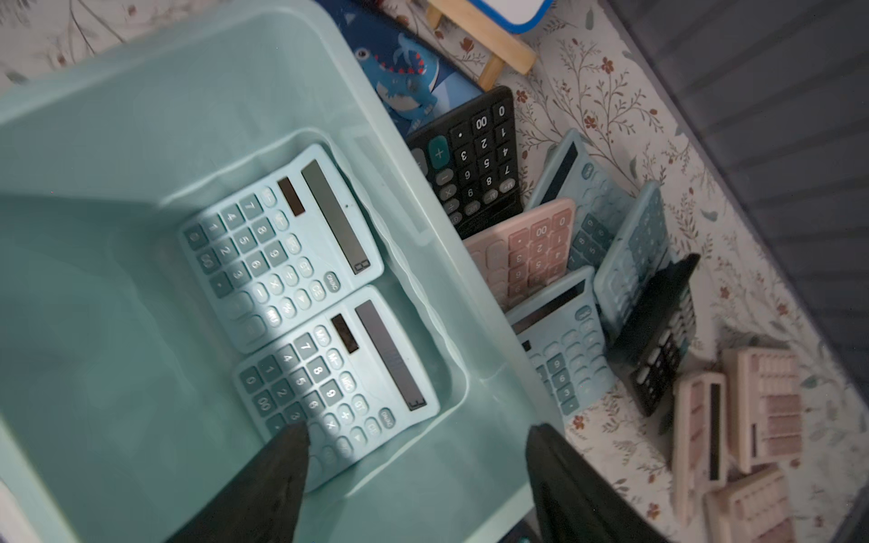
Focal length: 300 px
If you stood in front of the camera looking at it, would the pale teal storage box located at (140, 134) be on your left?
no
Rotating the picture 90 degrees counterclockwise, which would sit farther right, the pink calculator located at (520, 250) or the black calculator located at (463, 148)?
the pink calculator
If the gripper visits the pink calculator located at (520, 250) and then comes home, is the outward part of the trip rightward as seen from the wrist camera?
yes
